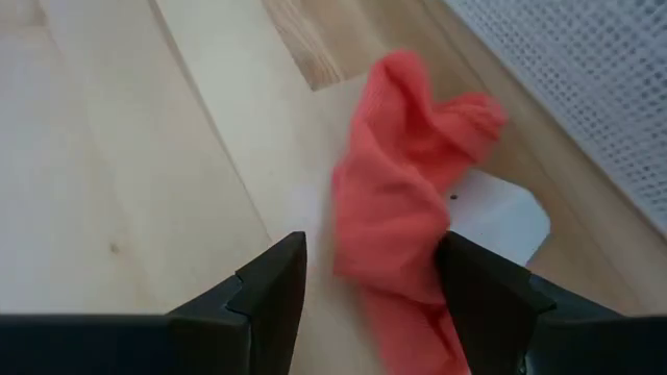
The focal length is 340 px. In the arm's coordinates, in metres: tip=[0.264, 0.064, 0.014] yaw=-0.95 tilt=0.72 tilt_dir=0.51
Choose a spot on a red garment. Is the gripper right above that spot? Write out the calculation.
Red garment: pixel (401, 209)
Going straight down, the gripper lands at: (370, 246)
Gap right in the image ≈ 0.007 m
Gap up in the image ≈ 0.010 m
Image right, in the arm's axes = (cos(yaw), sin(yaw)) = (cos(-0.95), sin(-0.95)) = (0.582, -0.813)
Image up, in the arm's axes = (-sin(yaw), cos(yaw)) = (0.813, 0.582)
Move = gap right · image right + gap up · image up = 0.007 · (0.582, -0.813) + 0.010 · (0.813, 0.582) = (0.012, 0.000) m
Target = tip + move = (0.264, 0.064) + (0.012, 0.000) = (0.276, 0.064) m
Distance to move = √(0.012² + 0.000²) = 0.012 m
Lined up (within 0.02 m)? 0.012 < 0.02, so yes
